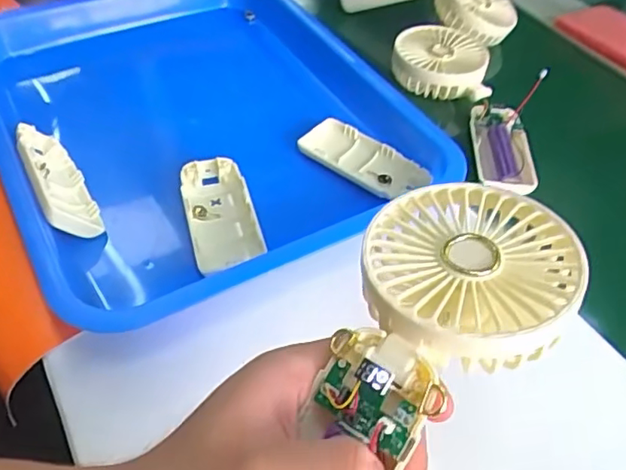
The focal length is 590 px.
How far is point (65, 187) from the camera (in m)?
0.409
